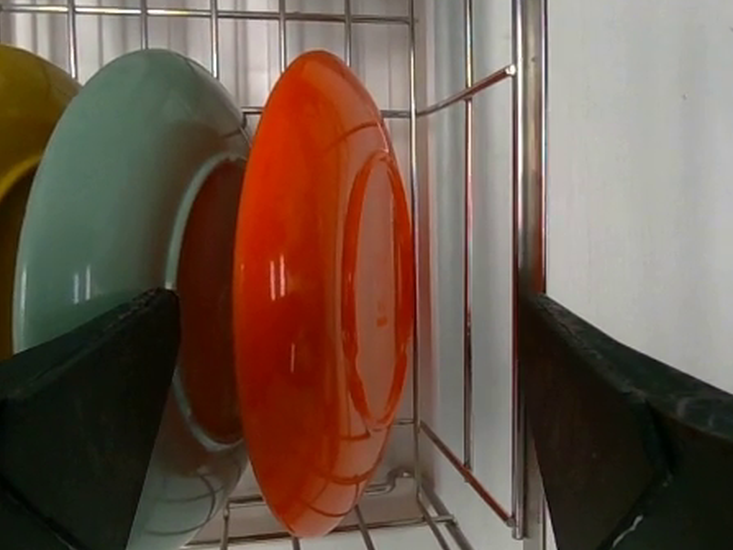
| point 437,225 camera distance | 31.0 centimeters. |
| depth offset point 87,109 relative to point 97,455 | 3.8 centimeters. |
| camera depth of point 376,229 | 17.7 centimeters. |
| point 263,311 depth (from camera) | 14.6 centimeters. |
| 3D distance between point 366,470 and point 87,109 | 12.0 centimeters. |
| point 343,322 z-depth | 16.1 centimeters. |
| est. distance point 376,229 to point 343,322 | 3.1 centimeters. |
